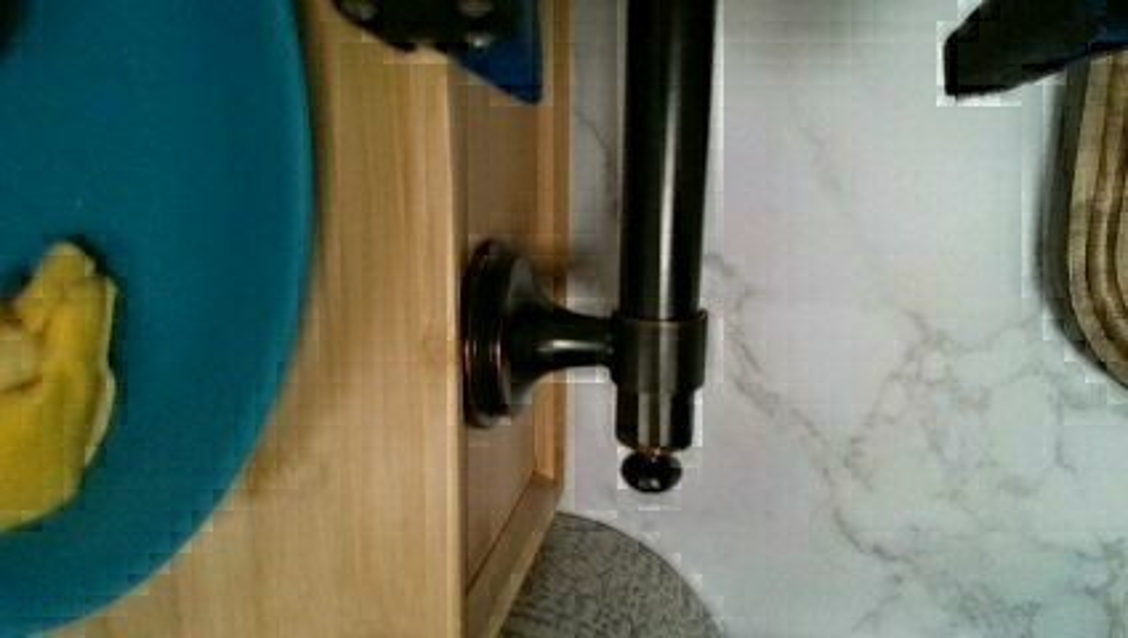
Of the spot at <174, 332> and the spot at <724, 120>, the spot at <174, 332> is higher.
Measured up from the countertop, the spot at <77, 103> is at 13.7 centimetres.
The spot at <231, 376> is 14.6 centimetres above the countertop.
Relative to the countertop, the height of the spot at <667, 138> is 9.0 centimetres.
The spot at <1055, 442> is 0.0 centimetres above the countertop.
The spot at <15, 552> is 14.4 centimetres above the countertop.
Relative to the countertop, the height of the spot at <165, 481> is 14.5 centimetres.
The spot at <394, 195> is 13.0 centimetres above the countertop.
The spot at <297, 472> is 12.9 centimetres above the countertop.
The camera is 29.0 centimetres above the countertop.
